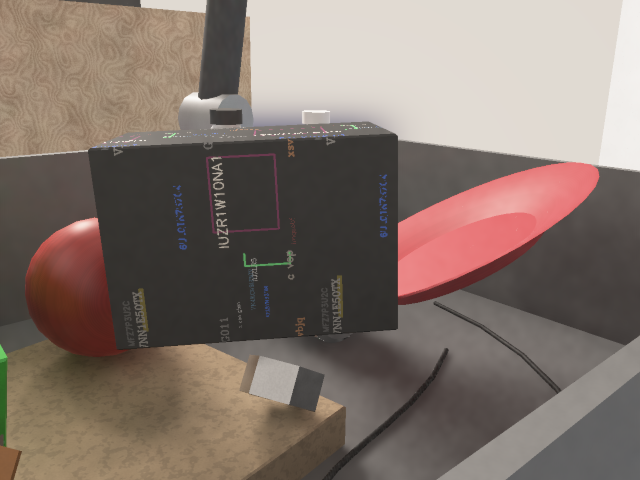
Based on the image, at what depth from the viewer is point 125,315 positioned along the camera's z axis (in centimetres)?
23.2

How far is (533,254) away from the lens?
437 mm

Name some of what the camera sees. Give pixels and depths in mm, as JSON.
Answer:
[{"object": "box", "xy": [248, 232], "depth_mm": 227}]

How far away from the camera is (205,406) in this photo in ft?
0.921

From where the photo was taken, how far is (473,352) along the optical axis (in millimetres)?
385

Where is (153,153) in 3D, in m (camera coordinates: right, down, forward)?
(-0.061, -0.032, 0.216)

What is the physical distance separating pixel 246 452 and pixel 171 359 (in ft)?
0.313

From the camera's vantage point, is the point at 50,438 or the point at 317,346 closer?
the point at 50,438

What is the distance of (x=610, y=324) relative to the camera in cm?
40.3

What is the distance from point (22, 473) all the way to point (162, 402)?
6.7 centimetres

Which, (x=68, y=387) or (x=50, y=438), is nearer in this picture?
(x=50, y=438)

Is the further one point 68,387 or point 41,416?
point 68,387

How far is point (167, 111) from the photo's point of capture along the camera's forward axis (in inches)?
38.04

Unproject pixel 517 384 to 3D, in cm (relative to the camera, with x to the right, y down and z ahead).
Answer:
(11.7, 8.5, 34.7)

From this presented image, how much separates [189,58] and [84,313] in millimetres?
771

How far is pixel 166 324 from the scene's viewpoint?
23.5cm

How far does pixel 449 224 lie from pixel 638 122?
532.3 centimetres

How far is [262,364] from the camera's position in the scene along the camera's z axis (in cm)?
25.8
